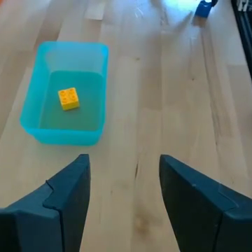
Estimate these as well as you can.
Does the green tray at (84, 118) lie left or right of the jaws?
left
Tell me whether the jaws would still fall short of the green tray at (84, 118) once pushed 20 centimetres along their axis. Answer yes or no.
yes
